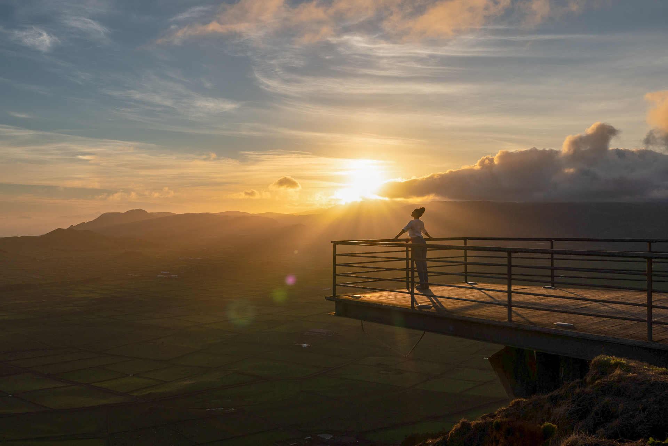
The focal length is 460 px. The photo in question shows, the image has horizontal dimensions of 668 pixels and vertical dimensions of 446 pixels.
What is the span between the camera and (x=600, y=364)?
5215 mm

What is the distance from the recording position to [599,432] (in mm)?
4352

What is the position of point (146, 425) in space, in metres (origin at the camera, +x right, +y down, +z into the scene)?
(-6.27, 6.77, 15.41)

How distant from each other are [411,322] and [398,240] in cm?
307

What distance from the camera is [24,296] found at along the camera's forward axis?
5525 centimetres

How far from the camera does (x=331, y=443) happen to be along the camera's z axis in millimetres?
14633

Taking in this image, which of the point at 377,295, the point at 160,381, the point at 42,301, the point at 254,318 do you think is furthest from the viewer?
the point at 42,301

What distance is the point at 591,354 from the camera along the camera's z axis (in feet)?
21.0

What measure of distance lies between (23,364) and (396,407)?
64.8 feet

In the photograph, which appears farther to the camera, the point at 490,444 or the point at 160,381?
the point at 160,381

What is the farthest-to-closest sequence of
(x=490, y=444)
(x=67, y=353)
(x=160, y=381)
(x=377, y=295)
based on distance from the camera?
(x=67, y=353) → (x=160, y=381) → (x=377, y=295) → (x=490, y=444)

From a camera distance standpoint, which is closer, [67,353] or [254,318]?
[67,353]

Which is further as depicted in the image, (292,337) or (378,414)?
(292,337)

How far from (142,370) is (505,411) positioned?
69.7ft

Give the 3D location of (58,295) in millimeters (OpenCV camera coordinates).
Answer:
(-33446, 8736, 55844)

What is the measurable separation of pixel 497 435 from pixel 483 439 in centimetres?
21

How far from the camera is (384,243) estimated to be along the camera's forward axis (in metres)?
9.80

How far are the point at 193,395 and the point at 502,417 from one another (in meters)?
15.9

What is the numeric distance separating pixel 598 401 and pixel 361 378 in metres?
17.9

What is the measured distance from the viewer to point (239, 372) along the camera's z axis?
22.6 meters

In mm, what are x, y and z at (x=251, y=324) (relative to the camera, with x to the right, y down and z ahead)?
(-6529, 8000, 36375)

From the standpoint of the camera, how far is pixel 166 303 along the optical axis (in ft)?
155

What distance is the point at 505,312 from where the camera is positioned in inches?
329
